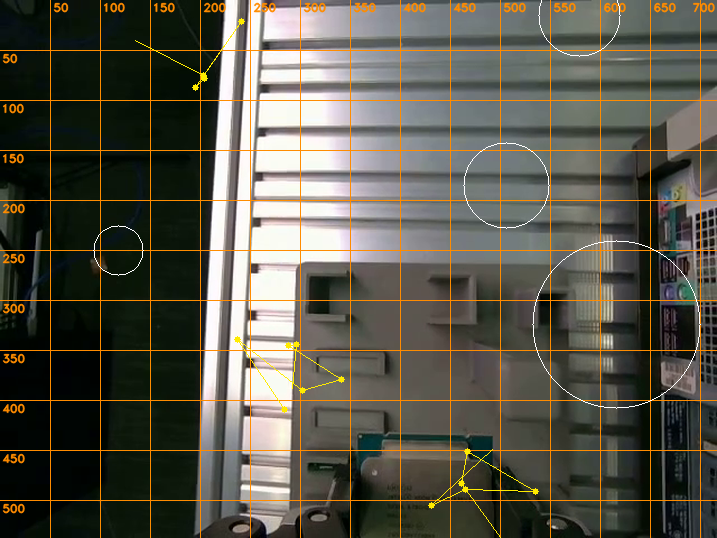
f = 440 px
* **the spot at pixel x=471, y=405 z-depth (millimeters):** 346
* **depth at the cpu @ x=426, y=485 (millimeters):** 122
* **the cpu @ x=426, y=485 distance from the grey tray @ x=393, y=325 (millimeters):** 235
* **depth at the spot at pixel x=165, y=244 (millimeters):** 1237
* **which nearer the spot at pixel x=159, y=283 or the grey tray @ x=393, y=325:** grey tray @ x=393, y=325
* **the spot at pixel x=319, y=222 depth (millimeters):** 375
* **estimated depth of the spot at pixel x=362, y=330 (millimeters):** 358
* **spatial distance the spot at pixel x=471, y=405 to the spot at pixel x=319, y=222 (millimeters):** 192
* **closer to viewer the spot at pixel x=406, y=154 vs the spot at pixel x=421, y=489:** spot at pixel x=421, y=489
